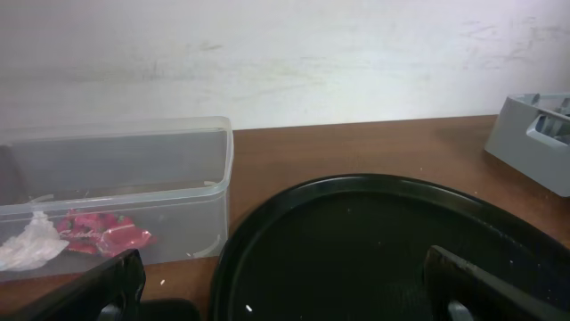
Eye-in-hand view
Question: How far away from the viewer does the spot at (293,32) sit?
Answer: ~54 centimetres

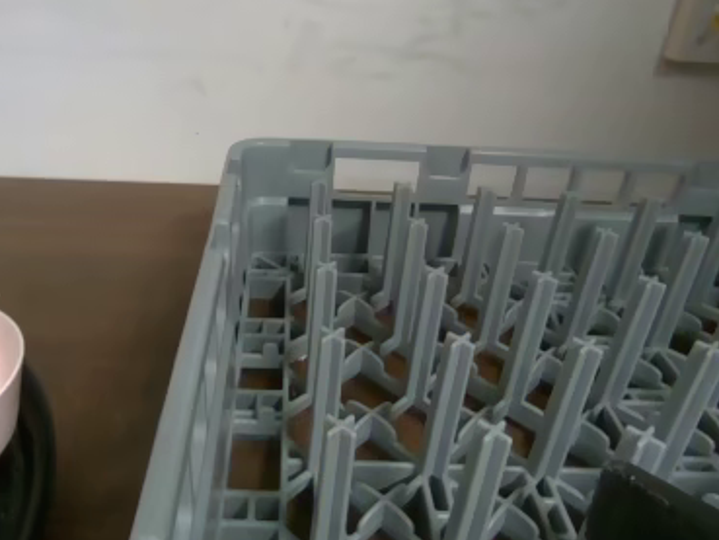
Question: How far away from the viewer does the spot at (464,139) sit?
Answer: ~61 centimetres

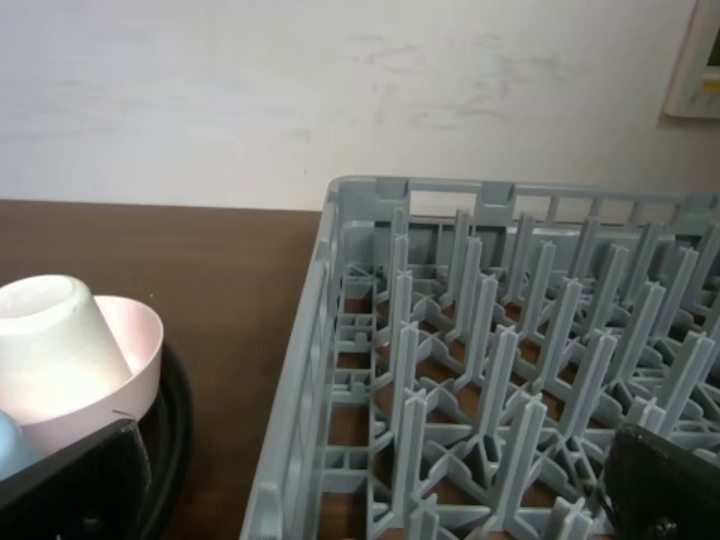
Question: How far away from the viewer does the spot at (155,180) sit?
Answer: ~61 centimetres

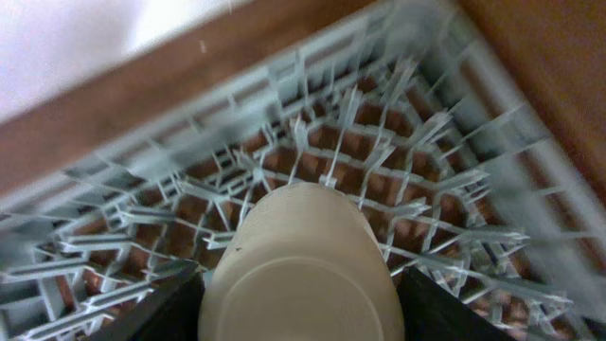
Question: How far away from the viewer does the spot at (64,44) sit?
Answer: ~33 centimetres

